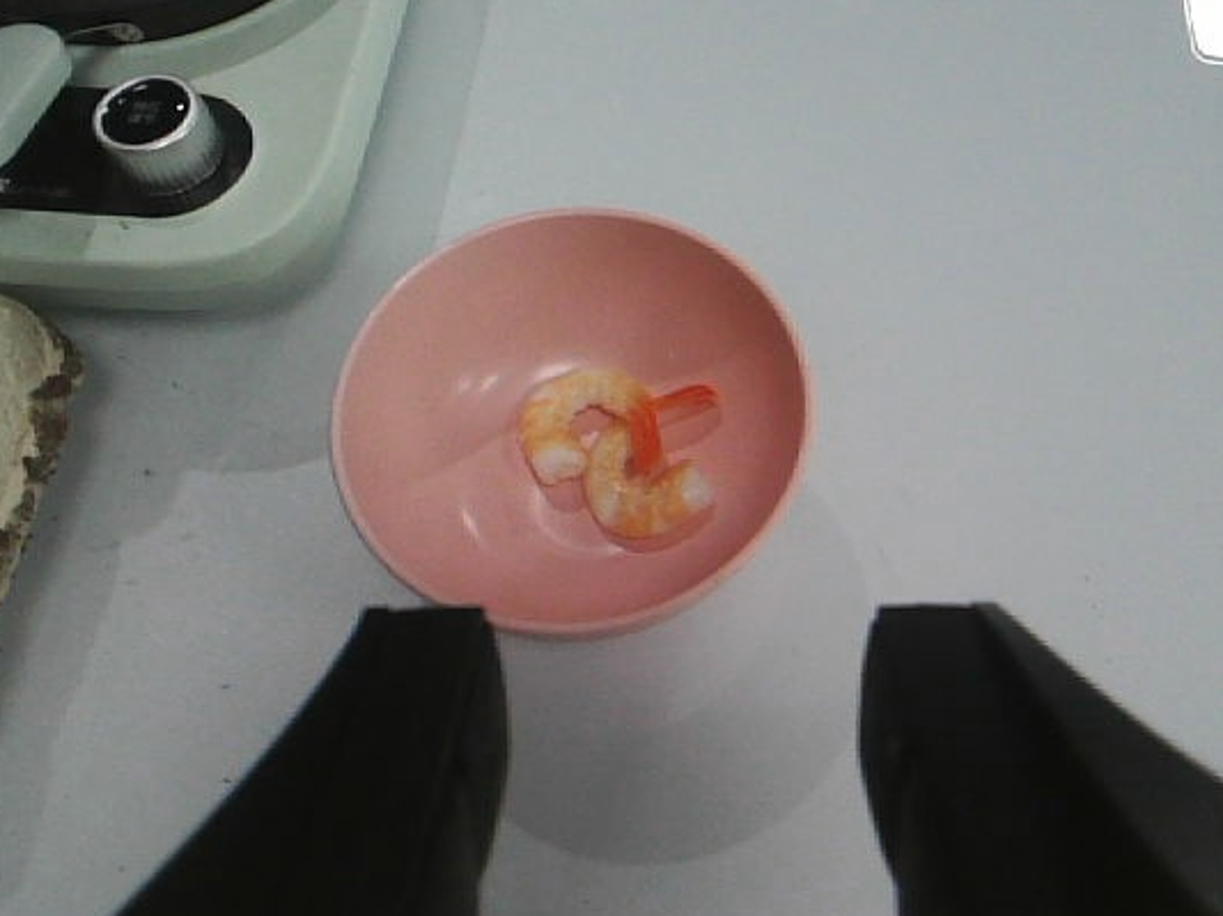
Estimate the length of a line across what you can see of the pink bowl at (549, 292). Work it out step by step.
Actual size: about 13.4 cm
Opposite edges: (333, 422), (808, 422)
Size in the image = 808 - 333 = 475 px
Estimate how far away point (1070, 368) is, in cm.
38.6
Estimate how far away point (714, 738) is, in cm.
32.6
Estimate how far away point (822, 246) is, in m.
0.414
